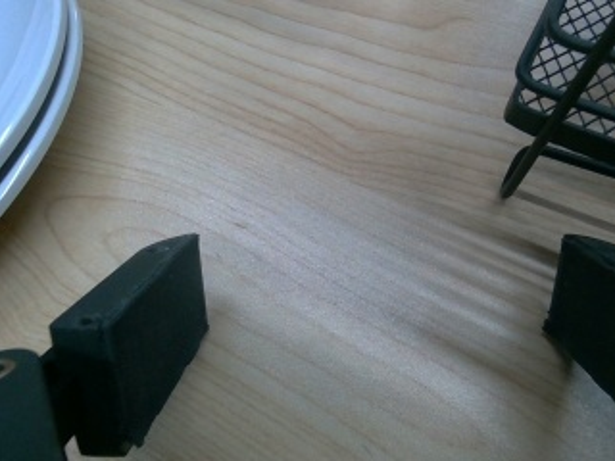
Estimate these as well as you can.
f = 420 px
### Distance of pixel (147, 29) from the lens? Round it.
6 in.

### Distance of pixel (458, 292) from the lens? Round it.
4 in.

### Distance of pixel (502, 242) from the lens? Round it.
4 in.

### Distance of pixel (275, 162) from the lens? Round it.
5 in.

### Distance of pixel (0, 95) from the lens? Round it.
4 in.

